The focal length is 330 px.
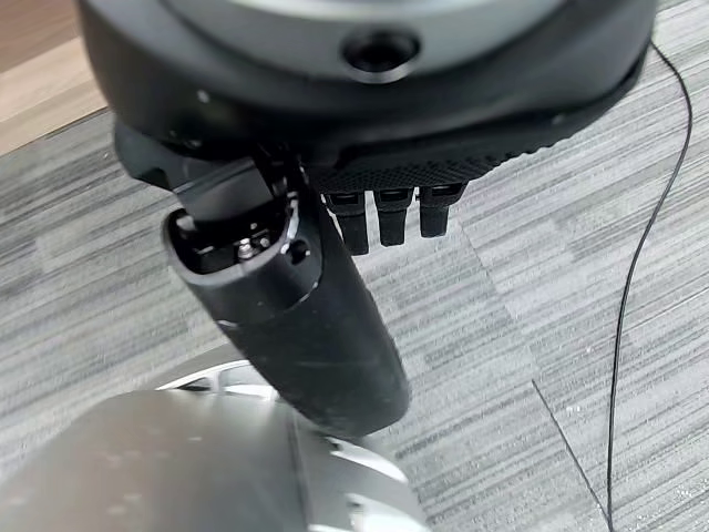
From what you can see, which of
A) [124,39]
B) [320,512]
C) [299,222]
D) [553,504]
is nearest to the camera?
[124,39]

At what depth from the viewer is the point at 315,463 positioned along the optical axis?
11.5 cm

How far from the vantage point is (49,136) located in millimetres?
544

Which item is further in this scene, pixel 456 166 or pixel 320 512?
pixel 320 512

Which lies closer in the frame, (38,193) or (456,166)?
(456,166)

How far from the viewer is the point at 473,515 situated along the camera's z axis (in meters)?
0.416

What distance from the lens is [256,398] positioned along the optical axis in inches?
5.44

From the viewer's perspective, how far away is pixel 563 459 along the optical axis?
42.0 centimetres

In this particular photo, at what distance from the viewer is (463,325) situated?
0.455 metres

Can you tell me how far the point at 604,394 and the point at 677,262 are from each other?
0.703 ft

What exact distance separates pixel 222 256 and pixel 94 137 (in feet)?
2.159

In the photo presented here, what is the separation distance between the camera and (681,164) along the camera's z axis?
482 mm

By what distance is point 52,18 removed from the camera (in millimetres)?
507

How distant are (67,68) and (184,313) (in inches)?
16.08

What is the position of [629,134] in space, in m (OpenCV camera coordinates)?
(0.409, -0.210, 0.492)

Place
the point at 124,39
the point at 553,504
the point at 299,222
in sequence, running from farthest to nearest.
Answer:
the point at 553,504, the point at 299,222, the point at 124,39

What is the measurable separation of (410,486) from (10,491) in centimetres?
41.9

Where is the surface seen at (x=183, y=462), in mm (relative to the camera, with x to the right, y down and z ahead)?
(-54, 59, 106)

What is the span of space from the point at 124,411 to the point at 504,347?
1.407 ft

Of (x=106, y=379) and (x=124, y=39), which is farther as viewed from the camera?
(x=106, y=379)

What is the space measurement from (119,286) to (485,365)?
539 millimetres

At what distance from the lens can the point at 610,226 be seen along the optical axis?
47.1 cm

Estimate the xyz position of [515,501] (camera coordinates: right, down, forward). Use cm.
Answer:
(20.2, 28.0, 41.6)
